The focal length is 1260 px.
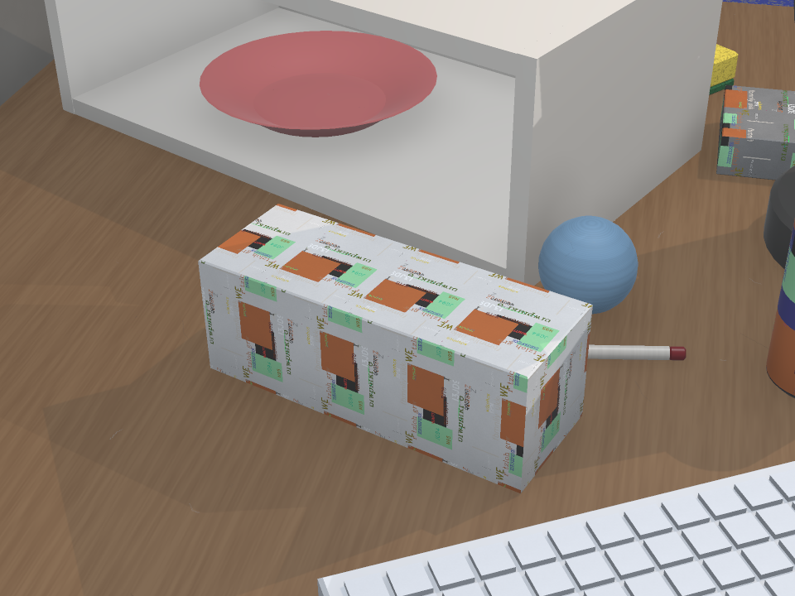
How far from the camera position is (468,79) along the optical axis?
38.38 inches

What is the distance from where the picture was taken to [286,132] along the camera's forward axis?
2.905 ft

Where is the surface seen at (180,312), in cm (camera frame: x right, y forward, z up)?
(-12.8, 73.7, -0.9)

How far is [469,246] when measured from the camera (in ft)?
2.531

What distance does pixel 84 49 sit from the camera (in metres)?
0.945

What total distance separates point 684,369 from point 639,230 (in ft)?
0.484

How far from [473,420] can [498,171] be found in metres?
0.291

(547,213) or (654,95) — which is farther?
(654,95)

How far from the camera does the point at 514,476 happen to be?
0.603 m

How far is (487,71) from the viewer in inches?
38.82

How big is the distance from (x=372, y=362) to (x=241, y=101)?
37.0 cm

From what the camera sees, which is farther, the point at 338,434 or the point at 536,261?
the point at 536,261

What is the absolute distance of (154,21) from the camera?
0.991 m

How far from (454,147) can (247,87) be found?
0.175 metres

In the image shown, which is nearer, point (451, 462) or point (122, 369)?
point (451, 462)

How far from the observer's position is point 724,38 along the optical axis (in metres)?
1.070

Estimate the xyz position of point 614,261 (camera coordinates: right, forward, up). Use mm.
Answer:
(120, 697, 20)
